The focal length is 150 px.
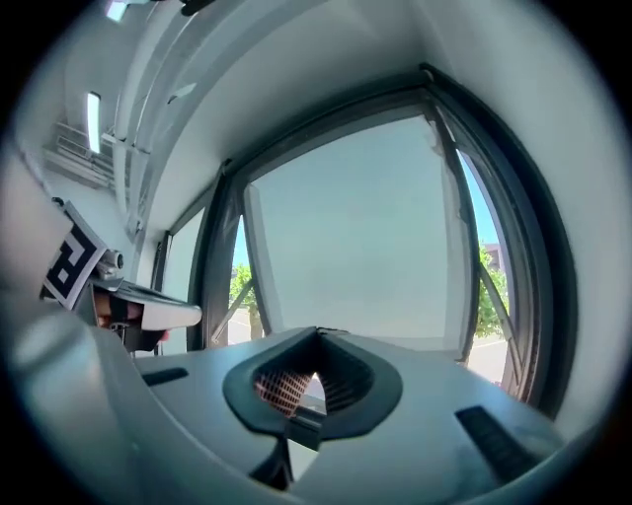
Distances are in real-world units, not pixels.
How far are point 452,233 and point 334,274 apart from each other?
380mm

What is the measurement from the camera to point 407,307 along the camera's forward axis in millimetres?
394

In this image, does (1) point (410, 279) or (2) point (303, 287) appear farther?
(2) point (303, 287)

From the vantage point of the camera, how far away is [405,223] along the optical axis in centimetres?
38.7

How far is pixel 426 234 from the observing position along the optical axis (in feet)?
1.18

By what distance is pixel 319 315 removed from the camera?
0.54 metres

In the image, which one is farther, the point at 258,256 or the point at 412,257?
the point at 258,256

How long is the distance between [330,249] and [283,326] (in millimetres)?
425

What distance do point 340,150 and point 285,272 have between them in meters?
0.51

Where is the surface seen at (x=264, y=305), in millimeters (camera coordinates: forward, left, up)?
(669, 252, -269)

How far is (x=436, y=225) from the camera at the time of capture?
34.3 centimetres

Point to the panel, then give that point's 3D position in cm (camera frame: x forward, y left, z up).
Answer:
[355,236], at (45.9, -12.4, 4.1)

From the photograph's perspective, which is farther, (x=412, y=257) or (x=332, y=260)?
(x=332, y=260)

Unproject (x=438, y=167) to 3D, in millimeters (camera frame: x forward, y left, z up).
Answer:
(320, -346, 233)

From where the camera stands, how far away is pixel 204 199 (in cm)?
86.9

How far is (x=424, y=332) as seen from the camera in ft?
1.21

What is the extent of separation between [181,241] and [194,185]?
0.82m

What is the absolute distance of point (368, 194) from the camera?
16.97 inches
